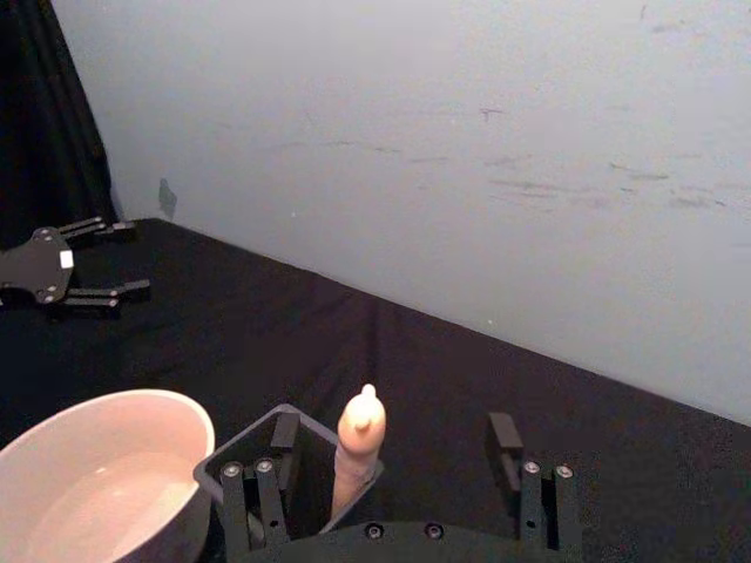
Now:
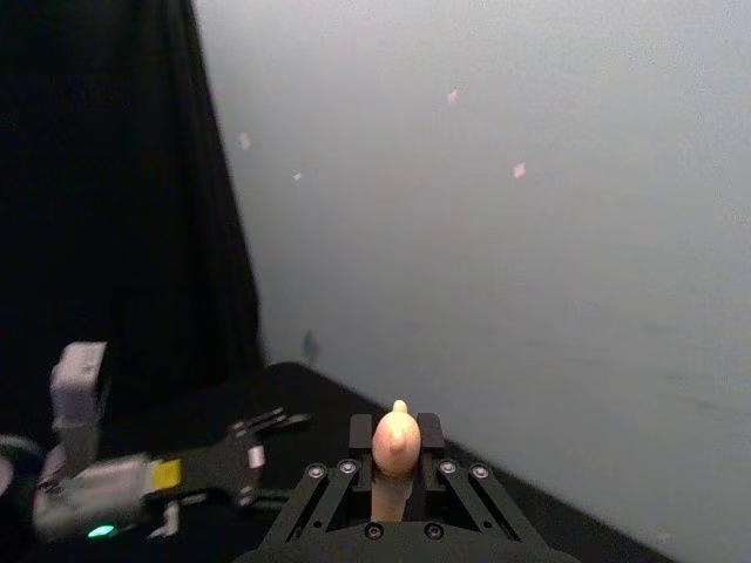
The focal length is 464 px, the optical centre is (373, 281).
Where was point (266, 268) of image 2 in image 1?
[108, 110]
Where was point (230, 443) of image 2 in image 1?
[34, 247]
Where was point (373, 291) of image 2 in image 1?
[224, 119]
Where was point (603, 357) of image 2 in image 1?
[445, 153]
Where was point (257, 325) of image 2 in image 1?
[107, 183]
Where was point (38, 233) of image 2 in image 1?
out of view
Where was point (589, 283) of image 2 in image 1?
[433, 72]
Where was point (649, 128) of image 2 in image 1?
out of view
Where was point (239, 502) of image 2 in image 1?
[44, 300]
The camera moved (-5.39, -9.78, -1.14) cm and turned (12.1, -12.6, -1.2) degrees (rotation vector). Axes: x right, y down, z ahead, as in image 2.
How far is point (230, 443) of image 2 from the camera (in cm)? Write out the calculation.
Same point in image 1: (34, 247)
Lens distortion: small
Without the rotation = (34, 247) rotated by (-12.1, 12.6, 1.2) degrees = (169, 339)
Disparity in y = 339 − 443 = -104 px
Pixels from centre = 339 − 281 = 58 px
Depth = (focal length × move down − pixels from centre × move ahead) ÷ disparity = (464 × (-9.78) − 58 × (-1.14)) ÷ (-104) = (-4537.92 − (-66.12)) ÷ (-104) = -4471.8 ÷ (-104) = 43.0 cm
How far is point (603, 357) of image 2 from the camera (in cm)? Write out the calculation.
Same point in image 1: (445, 153)
Lens distortion: small
Without the rotation = (445, 153) rotated by (-12.1, 12.6, 1.2) degrees = (552, 253)
Disparity in y = 253 − 357 = -104 px
Pixels from centre = 253 − 281 = -28 px
Depth = (focal length × move down − pixels from centre × move ahead) ÷ disparity = (464 × (-9.78) − (-28) × (-1.14)) ÷ (-104) = (-4537.92 − 31.92) ÷ (-104) = -4569.84 ÷ (-104) = 43.9 cm
